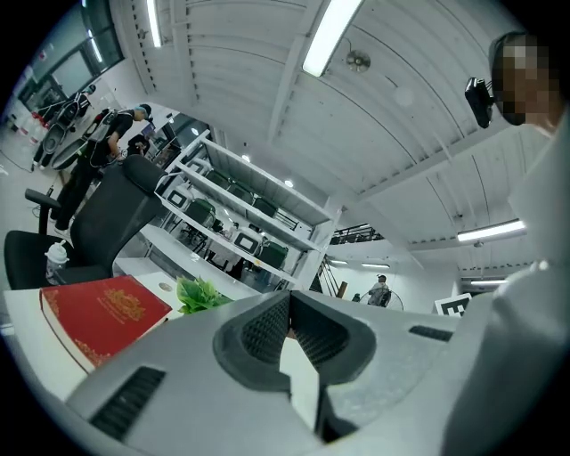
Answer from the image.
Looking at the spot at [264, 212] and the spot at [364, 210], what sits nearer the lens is the spot at [264, 212].
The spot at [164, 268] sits 1.19 m from the camera.
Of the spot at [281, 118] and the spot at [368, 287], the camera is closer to the spot at [281, 118].
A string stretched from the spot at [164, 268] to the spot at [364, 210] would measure 3.20 m.
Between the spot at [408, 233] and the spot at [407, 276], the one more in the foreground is the spot at [408, 233].
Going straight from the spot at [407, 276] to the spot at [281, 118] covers 5.09 m.
